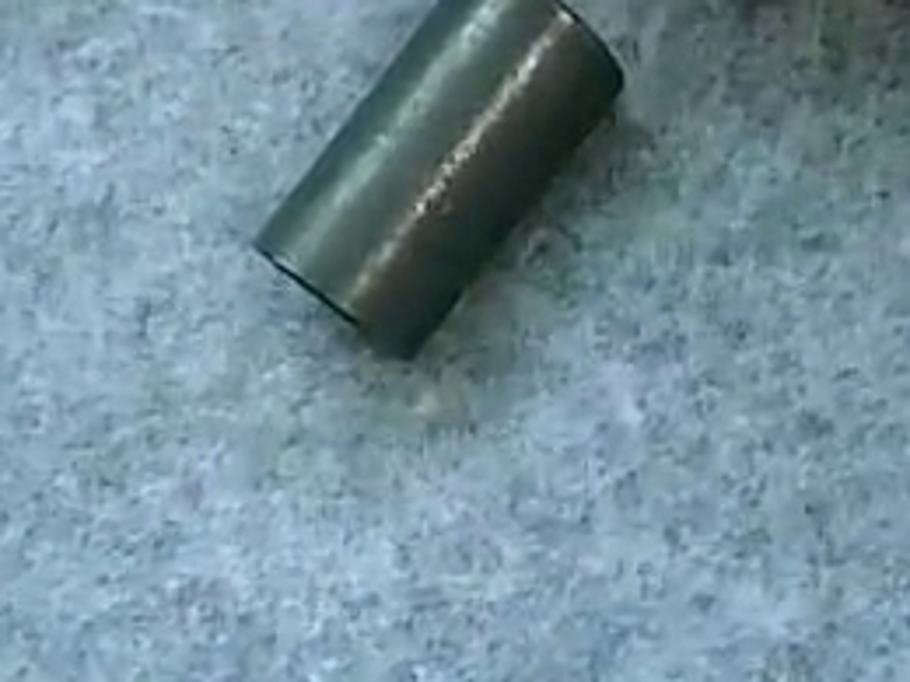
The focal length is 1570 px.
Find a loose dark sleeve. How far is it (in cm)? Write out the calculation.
Pixel: (442, 148)
Opposite edges: (329, 302), (566, 4)
Size in the image = sqrt((566 - 329)^2 + (302 - 4)^2) = 381 px
Physical size ≈ 3.3 cm
Depth = focal length * physical size / size in the image = 1570 * 3.3 / 381 = 13.6 cm
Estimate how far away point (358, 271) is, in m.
0.138
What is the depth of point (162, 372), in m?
0.155
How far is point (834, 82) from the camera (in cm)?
14.8
